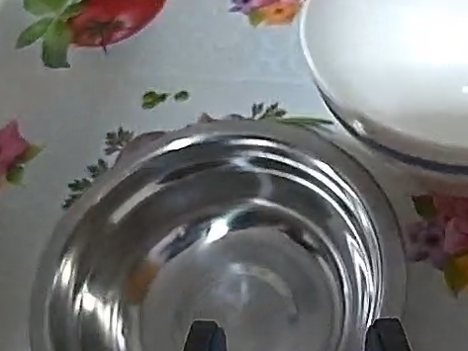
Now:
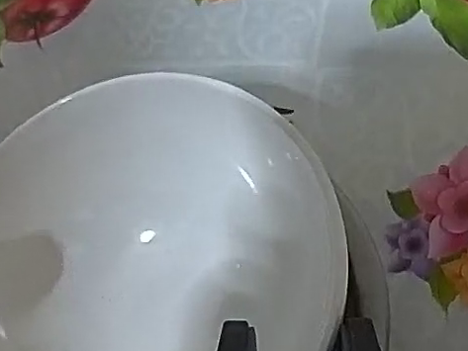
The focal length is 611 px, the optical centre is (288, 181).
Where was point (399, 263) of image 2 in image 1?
[418, 254]
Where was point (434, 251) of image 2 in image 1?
[449, 246]
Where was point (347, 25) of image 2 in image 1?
hidden
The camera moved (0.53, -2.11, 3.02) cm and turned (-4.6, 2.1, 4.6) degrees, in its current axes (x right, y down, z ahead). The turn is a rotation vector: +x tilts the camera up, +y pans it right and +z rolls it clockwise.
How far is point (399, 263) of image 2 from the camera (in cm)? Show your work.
Match in image 1: (418, 254)
Lens distortion: small
With the camera's turn undone = (418, 254) rotated by (4.6, -2.1, -4.6) degrees = (398, 195)
Disparity in y = 195 − 263 = -68 px
Pixels from centre = 195 − 181 = 14 px
Depth = (focal length × move down − pixels from centre × move ahead) ÷ disparity = (611 × (-2.11) − 14 × 3.02) ÷ (-68) = (-1289.21 − 42.28) ÷ (-68) = -1331.49 ÷ (-68) = 19.6 cm
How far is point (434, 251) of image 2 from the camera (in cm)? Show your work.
Match in image 1: (449, 246)
Lens distortion: too large to triangulate
Depth ≈ 19.3 cm
